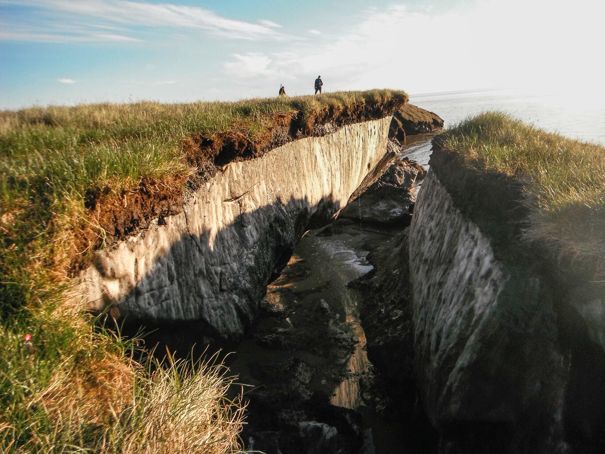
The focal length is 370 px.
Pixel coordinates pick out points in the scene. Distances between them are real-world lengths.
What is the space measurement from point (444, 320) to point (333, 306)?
11.2ft

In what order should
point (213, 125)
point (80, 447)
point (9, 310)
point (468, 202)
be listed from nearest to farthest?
1. point (80, 447)
2. point (9, 310)
3. point (468, 202)
4. point (213, 125)

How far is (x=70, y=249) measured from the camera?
3.86m

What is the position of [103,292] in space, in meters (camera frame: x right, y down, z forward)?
(-2.29, 0.76, 4.31)

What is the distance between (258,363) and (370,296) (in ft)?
9.81

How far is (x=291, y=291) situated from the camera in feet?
27.9

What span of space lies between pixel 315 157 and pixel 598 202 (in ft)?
27.2

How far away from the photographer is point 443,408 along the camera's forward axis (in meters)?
4.06

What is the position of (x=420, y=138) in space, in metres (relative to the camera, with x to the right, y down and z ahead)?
(10.25, -7.62, 32.31)

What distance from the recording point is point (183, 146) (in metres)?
6.05

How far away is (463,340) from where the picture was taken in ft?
13.8

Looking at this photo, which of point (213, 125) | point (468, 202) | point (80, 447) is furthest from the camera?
point (213, 125)

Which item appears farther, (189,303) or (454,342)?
(189,303)

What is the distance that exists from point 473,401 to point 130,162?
15.7ft

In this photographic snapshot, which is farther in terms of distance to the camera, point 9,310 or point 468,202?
point 468,202

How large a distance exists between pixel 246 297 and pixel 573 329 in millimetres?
5072

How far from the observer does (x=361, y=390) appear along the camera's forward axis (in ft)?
18.4

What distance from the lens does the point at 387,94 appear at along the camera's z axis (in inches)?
630

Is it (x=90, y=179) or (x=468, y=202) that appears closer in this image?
(x=90, y=179)

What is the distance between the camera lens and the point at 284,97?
11.4 m

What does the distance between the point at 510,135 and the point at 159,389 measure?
687 centimetres

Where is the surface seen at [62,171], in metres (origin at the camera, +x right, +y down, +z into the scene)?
(-2.63, -0.61, 4.09)

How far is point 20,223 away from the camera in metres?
3.56
